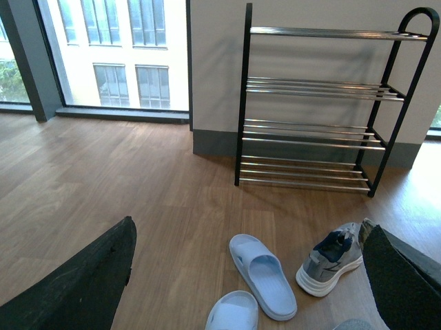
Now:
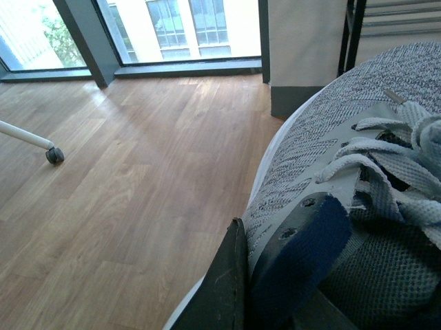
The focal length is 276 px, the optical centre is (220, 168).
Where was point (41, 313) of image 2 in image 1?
out of view
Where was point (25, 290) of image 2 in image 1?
out of view
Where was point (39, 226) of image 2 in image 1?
out of view
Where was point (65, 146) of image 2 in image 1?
out of view
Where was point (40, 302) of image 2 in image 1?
out of view
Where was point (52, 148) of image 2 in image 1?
out of view
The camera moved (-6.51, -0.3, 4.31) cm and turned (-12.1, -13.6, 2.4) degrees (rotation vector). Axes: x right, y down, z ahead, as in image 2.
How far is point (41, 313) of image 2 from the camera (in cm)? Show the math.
Same point in image 1: out of view, so can't triangulate
Depth ~ 61.1 cm
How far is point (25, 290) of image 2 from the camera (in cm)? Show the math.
Same point in image 1: out of view, so can't triangulate
Depth ~ 65.9 cm
